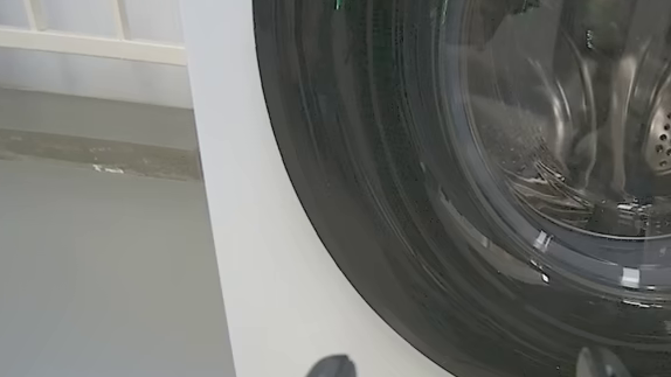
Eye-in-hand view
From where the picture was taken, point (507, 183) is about 35.6 centimeters away.
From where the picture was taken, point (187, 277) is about 91.1 centimeters away.
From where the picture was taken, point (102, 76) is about 134.9 centimeters away.
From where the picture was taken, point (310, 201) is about 35.0 centimeters away.
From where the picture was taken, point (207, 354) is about 75.4 centimeters away.
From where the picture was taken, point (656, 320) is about 32.8 centimeters away.
